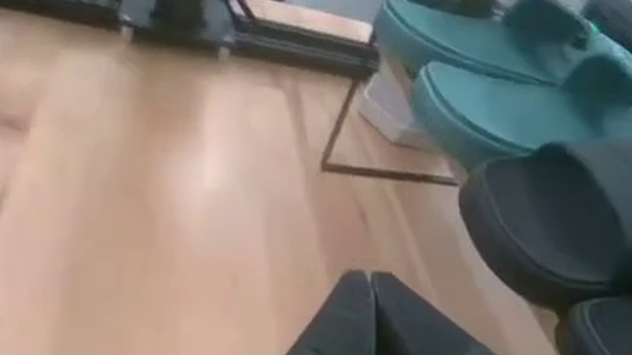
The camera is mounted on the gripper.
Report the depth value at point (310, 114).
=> 0.601 meters.
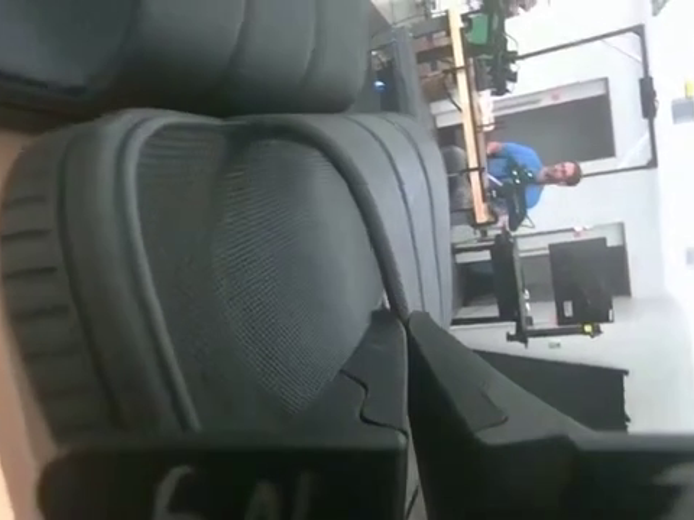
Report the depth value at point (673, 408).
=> 3.286 meters.
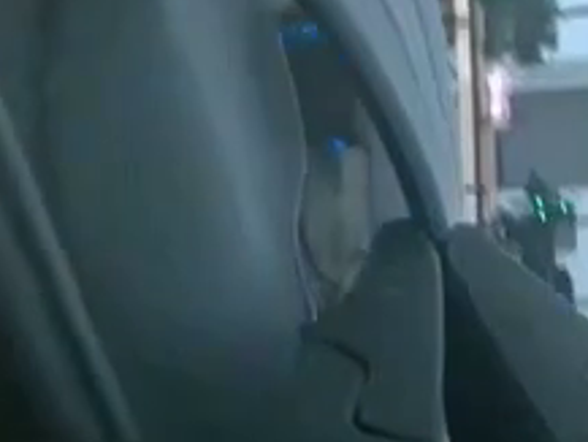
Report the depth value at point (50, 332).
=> 0.091 meters.
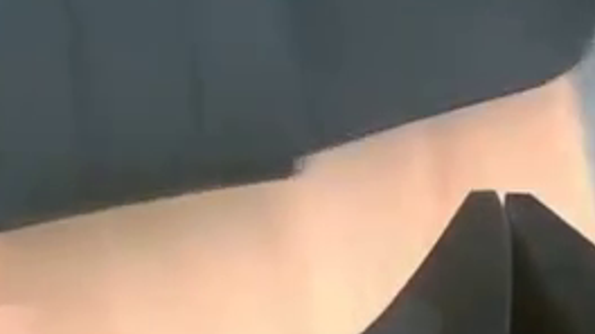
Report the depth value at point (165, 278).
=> 0.373 meters.
